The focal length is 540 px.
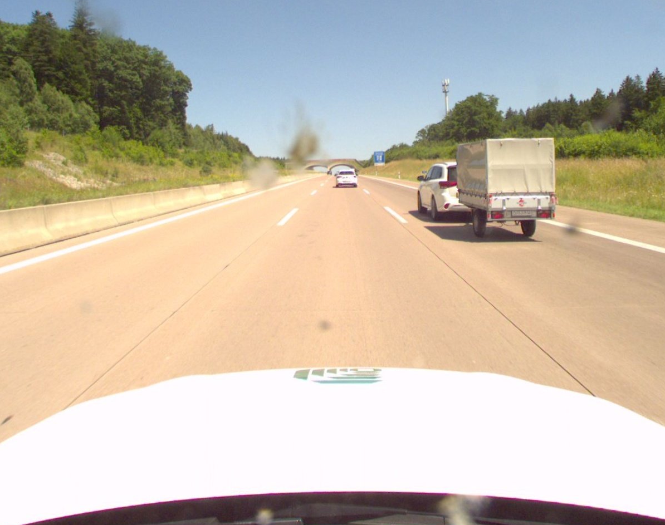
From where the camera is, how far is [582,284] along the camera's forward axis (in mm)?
6964

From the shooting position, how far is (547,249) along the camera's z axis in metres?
9.80

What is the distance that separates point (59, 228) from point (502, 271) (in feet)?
32.2

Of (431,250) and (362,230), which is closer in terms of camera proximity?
(431,250)

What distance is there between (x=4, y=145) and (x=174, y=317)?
58.6 meters

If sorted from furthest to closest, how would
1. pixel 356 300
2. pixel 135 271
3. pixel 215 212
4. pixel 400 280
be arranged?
pixel 215 212 > pixel 135 271 > pixel 400 280 > pixel 356 300

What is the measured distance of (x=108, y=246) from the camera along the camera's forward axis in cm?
1105

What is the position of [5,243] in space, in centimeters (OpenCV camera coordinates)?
(-620, -39, 1033)

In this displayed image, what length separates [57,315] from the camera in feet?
19.5

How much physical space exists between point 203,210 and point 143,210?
3362 mm

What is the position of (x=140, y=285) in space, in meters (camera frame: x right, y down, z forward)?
(-2.54, 0.28, 7.30)

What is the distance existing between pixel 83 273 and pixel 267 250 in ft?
10.8

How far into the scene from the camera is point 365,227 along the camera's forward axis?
1370 cm

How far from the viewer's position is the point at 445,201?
13.8 meters

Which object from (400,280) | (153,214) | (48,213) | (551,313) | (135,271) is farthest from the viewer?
(153,214)

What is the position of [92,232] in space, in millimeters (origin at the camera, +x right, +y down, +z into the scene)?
(-5998, -776, 13572)

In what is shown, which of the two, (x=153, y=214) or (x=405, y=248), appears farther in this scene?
(x=153, y=214)

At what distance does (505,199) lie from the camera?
952 centimetres

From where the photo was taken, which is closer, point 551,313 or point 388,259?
point 551,313

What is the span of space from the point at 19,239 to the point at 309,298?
292 inches

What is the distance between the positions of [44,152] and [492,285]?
76.4 m

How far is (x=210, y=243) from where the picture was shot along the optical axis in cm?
1125

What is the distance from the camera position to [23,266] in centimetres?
901
